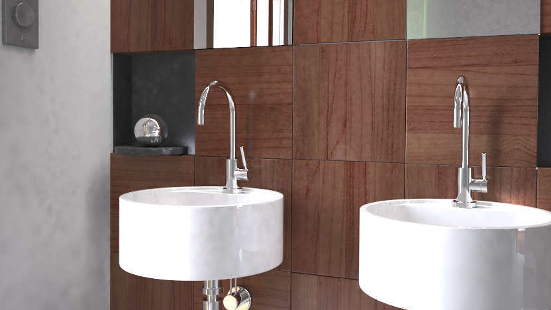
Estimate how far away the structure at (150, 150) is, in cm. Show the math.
Edges: (114, 150), (187, 151)
Actual span: about 22.8 cm
Span in the image = sqrt((187 - 114)^2 + (151 - 150)^2) = 73 px
Focal length: about 590 px
Distance = focal length * actual span / span in the image = 590 * 22.8 / 73 = 184.3 cm
